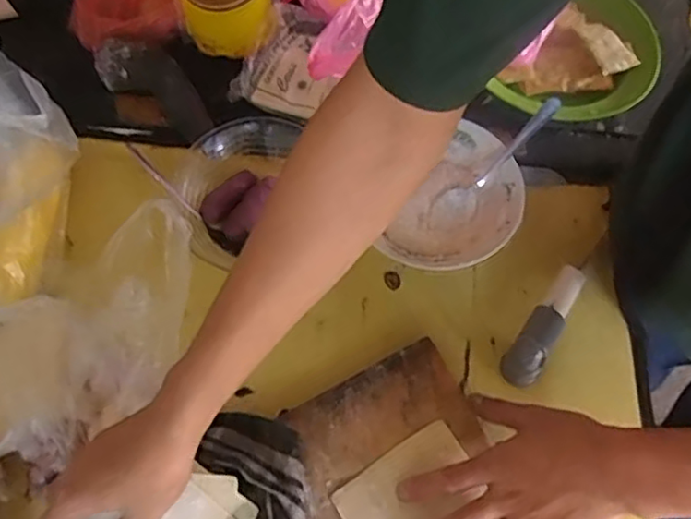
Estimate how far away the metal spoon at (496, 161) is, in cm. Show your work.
Edge pixels: (438, 202), (560, 98)
Real size across the line of sight ≈ 15.1 cm
Apparent size = √((560 − 438)² + (202 − 98)²) = 160 px
Focal length ≈ 620 px
Distance from the camera = focal length × real size / apparent size = 620 × 15.1 / 160 = 58.5 cm
